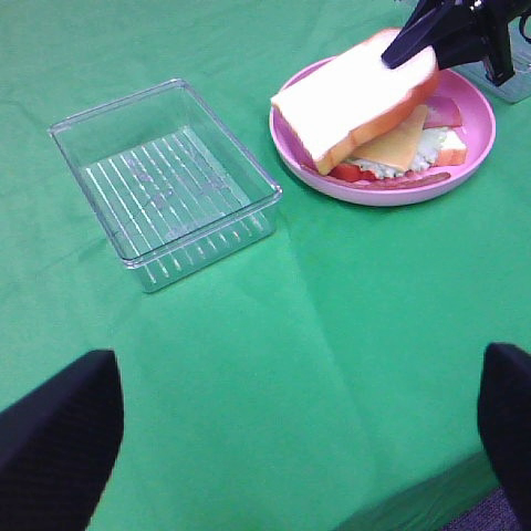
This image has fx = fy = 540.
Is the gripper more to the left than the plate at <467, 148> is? yes
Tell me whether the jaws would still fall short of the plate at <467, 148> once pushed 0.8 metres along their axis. no
